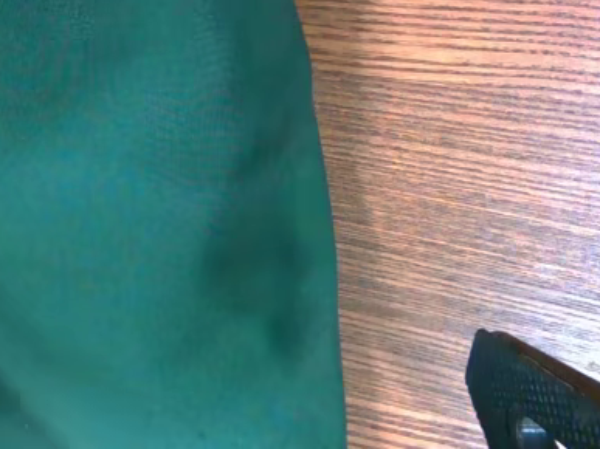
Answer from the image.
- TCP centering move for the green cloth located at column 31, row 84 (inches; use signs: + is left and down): (3.1, -0.9)
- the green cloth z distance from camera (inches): 7.4
